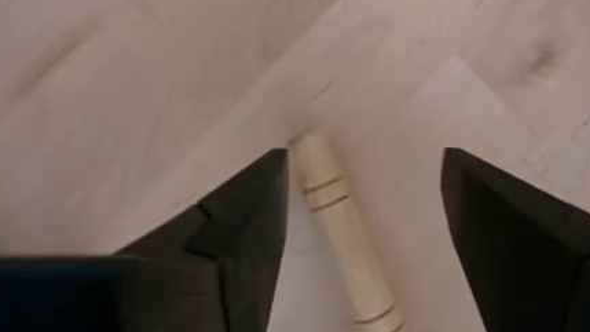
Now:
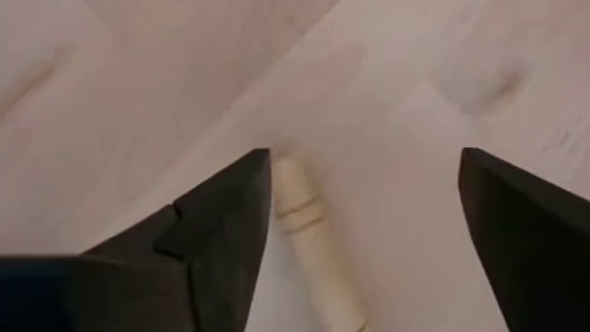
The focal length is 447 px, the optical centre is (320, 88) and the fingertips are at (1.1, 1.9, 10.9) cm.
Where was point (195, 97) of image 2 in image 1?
[218, 74]
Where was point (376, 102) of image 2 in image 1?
[402, 77]
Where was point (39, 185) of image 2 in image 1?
[61, 166]
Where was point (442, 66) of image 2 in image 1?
[473, 39]
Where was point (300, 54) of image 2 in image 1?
[325, 28]
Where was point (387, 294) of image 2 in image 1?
[415, 274]
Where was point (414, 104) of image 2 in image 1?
[444, 78]
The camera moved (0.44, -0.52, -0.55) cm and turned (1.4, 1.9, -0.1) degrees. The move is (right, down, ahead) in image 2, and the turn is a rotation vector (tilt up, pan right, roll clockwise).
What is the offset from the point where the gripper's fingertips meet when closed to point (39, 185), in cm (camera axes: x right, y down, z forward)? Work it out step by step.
In image 1: (61, 166)
Lens distortion: small
Corrected for the turn = (61, 166) rotated by (-1.4, -1.9, 0.1) degrees = (39, 179)
Parallax in y = 179 - 185 = -6 px, too small to triangulate
Depth by eye: about 18.1 cm
Right of the camera = (x - centre x) * depth / focal length = (39 - 320) * 18.1 / 447 = -11.4 cm
Down from the camera = (y - centre y) * depth / focal length = (185 - 88) * 18.1 / 447 = 3.9 cm
Offset = (right, down, depth) - fingertips = (-11.4, 3.9, 18.1) - (1.1, 1.9, 10.9) = (-12.5, 2.0, 7.2) cm
Would closing now pinch that exact spot? no
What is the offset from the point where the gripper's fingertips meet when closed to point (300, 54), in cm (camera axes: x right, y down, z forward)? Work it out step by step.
In image 1: (325, 28)
Lens distortion: small
Corrected for the turn = (325, 28) rotated by (-1.4, -1.9, 0.1) degrees = (310, 39)
Parallax in y = 39 - 54 = -15 px
Pixels from centre = 39 - 88 = -49 px
Depth = (focal length * move down - pixels from centre * move ahead) / parallax = (447 * (-0.52) - (-49) * (-0.55)) / (-15) = (-232.44 - 26.95) / (-15) = -259.39 / (-15) = 17.3 cm
Right of the camera = (x - centre x) * depth / focal length = (300 - 320) * 17.3 / 447 = -0.8 cm
Down from the camera = (y - centre y) * depth / focal length = (54 - 88) * 17.3 / 447 = -1.3 cm
Offset = (right, down, depth) - fingertips = (-0.8, -1.3, 17.3) - (1.1, 1.9, 10.9) = (-1.9, -3.2, 6.4) cm
Would closing now pinch that exact spot? no
